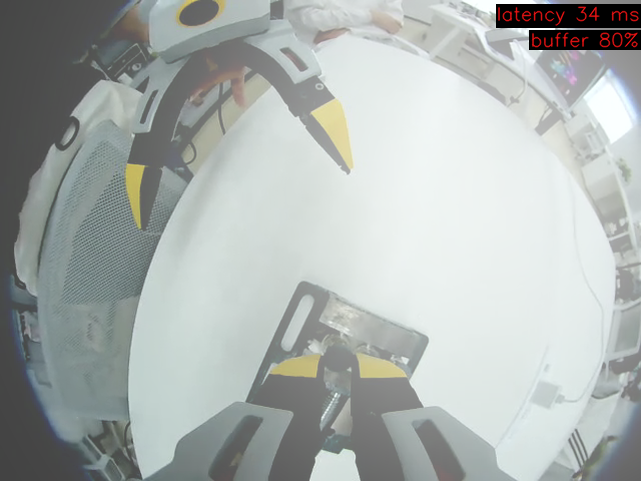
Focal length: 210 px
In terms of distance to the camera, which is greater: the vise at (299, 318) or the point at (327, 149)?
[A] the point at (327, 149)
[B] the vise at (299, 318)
B
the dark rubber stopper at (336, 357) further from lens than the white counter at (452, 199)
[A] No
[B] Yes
A
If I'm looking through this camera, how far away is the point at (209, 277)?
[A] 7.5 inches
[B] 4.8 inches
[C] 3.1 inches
A
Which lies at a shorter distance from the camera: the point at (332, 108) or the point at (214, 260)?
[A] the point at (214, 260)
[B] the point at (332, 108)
B
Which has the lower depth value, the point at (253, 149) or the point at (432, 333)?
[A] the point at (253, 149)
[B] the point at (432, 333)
B
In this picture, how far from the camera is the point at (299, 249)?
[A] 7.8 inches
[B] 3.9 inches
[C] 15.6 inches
A
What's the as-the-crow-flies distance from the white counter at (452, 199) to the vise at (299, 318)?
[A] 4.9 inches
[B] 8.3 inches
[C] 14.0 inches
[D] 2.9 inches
B
